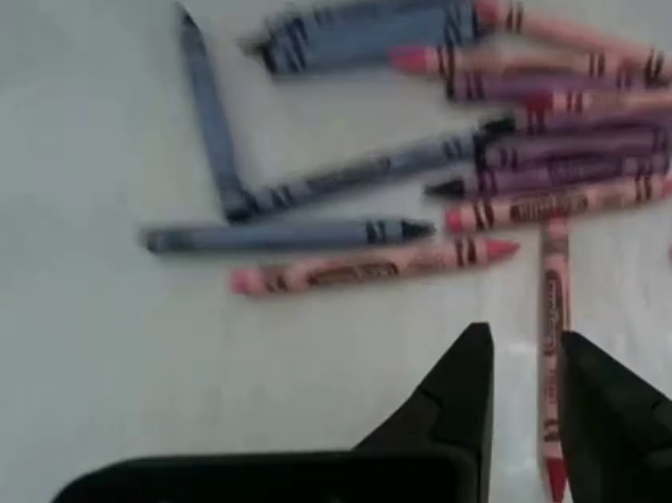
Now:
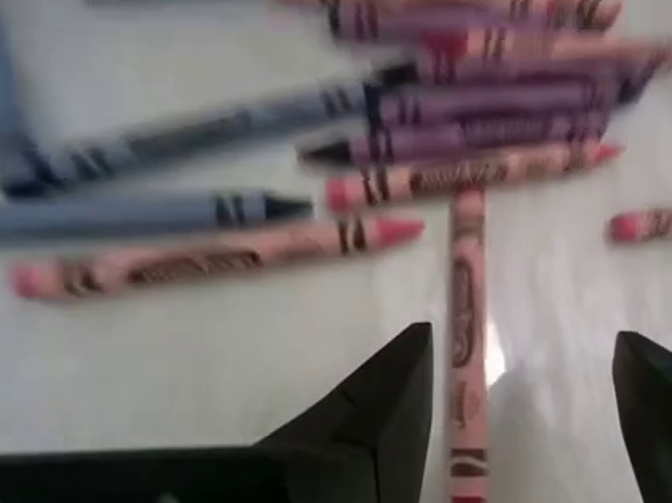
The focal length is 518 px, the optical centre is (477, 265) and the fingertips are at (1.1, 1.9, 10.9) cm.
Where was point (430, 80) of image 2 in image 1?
[524, 131]
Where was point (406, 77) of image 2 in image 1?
[505, 129]
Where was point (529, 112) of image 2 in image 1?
[604, 155]
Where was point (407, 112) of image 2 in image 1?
[507, 156]
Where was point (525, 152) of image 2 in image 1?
[601, 187]
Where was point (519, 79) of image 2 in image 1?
[595, 128]
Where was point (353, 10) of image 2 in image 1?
[464, 79]
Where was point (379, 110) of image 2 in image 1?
[484, 156]
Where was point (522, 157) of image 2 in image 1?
[599, 191]
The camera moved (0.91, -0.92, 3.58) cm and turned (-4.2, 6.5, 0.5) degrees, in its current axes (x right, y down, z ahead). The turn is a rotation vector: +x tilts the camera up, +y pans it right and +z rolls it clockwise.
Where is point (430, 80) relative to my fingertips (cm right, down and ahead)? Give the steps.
Match in image 1: (524, 131)
Lens distortion: small
Corrected for the turn = (524, 131) rotated by (4.2, -6.5, -0.5) degrees = (464, 90)
Shift in x = 464 - 430 = 34 px
Pixels from centre = 464 - 477 = -13 px
Depth = (focal length * move right - pixels from centre * move ahead) / shift = (518 * 0.91 - (-13) * 3.58) / 34 = (471.38 - (-46.54)) / 34 = 517.92 / 34 = 15.2 cm
Right of the camera = (x - centre x) * depth / focal length = (430 - 477) * 15.2 / 518 = -1.4 cm
Down from the camera = (y - centre y) * depth / focal length = (80 - 265) * 15.2 / 518 = -5.4 cm
From the fingertips = (right, down, depth) - fingertips = (-1.4, -5.4, 15.2) - (1.1, 1.9, 10.9) = (-2.5, -7.3, 4.3) cm
Is that point where the fingertips would close? no
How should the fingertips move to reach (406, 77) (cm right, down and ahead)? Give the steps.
Match in image 1: (505, 129)
Lens distortion: small
Corrected for the turn = (505, 129) rotated by (4.2, -6.5, -0.5) degrees = (445, 87)
Shift in x = 445 - 406 = 39 px
Pixels from centre = 445 - 477 = -32 px
Depth = (focal length * move right - pixels from centre * move ahead) / shift = (518 * 0.91 - (-32) * 3.58) / 39 = (471.38 - (-114.56)) / 39 = 585.94 / 39 = 15.0 cm
Right of the camera = (x - centre x) * depth / focal length = (406 - 477) * 15.0 / 518 = -2.1 cm
Down from the camera = (y - centre y) * depth / focal length = (77 - 265) * 15.0 / 518 = -5.4 cm
From the fingertips = (right, down, depth) - fingertips = (-2.1, -5.4, 15.0) - (1.1, 1.9, 10.9) = (-3.2, -7.3, 4.1) cm
Is that point where the fingertips would close? no
